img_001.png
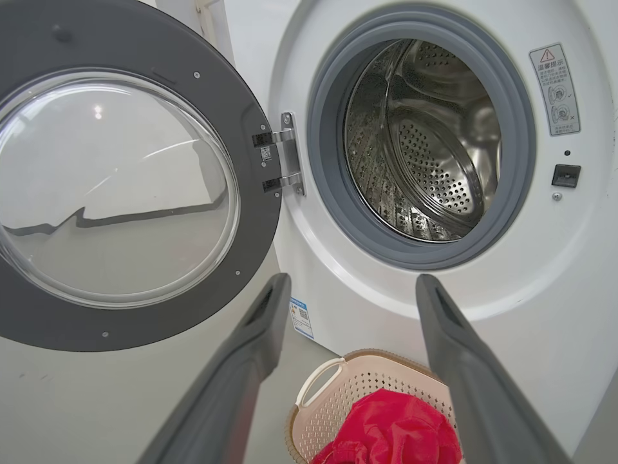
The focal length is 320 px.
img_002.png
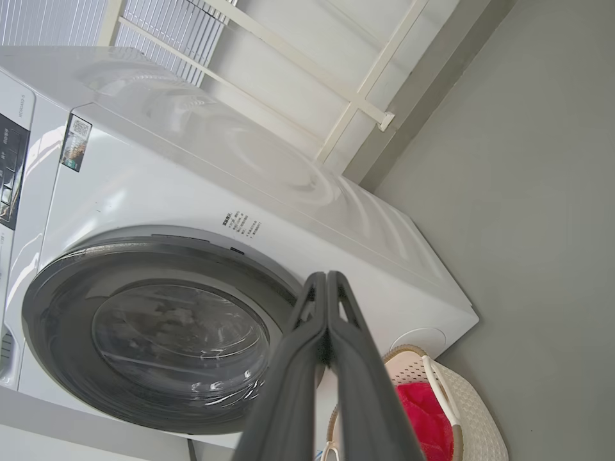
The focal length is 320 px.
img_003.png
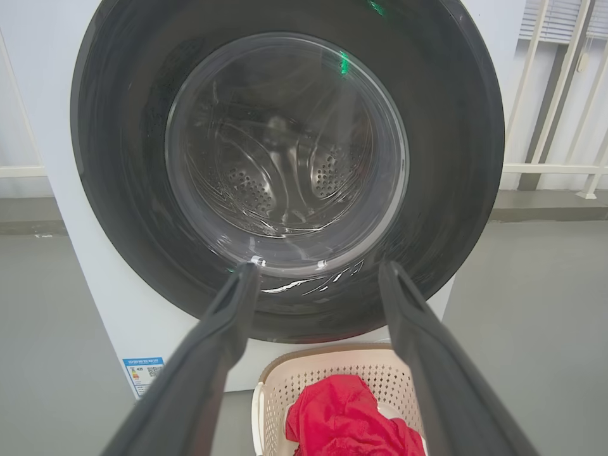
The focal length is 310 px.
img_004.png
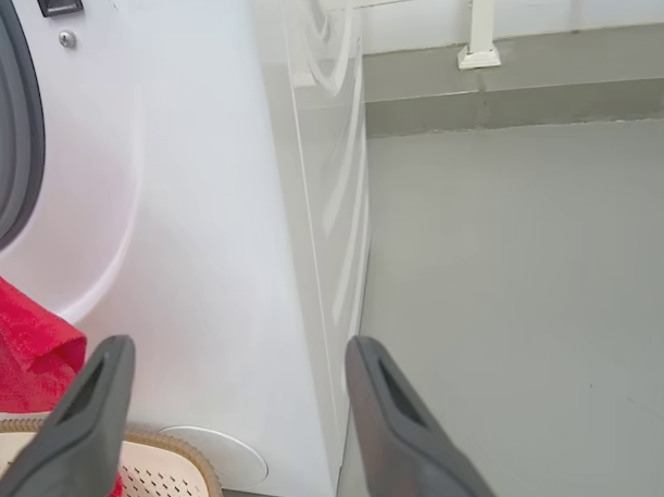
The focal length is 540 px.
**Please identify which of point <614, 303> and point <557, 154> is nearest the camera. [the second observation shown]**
Point <614, 303>.

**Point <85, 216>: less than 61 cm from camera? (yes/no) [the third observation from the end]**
Yes

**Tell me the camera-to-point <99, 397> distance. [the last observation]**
Roughly 8.2 cm from the viewpoint.

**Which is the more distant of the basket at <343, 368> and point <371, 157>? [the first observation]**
Point <371, 157>, by depth.

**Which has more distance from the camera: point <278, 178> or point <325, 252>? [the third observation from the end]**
Point <278, 178> is further.

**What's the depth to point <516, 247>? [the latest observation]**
Roughly 84.5 cm from the viewpoint.

